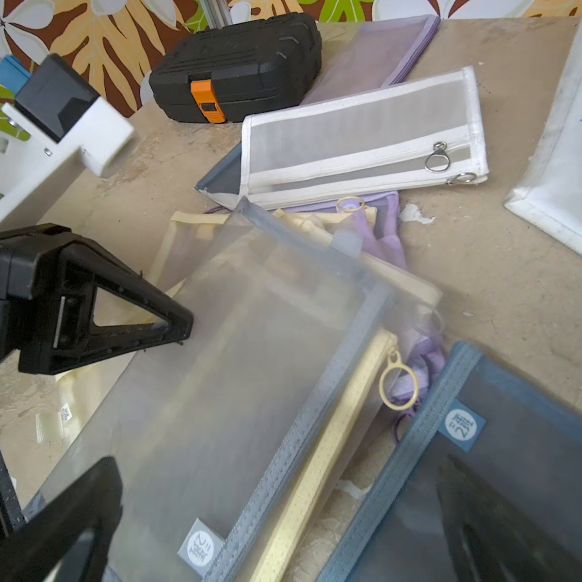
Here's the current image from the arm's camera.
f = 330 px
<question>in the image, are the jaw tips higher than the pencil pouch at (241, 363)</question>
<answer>no</answer>
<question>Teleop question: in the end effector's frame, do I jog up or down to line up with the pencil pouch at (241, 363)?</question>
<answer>down</answer>
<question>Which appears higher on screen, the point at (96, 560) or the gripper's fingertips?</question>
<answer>the gripper's fingertips</answer>
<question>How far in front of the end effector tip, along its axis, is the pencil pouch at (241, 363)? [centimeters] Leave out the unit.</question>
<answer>11.5</answer>
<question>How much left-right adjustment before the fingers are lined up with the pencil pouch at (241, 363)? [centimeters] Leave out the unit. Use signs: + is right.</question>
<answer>-2.6</answer>
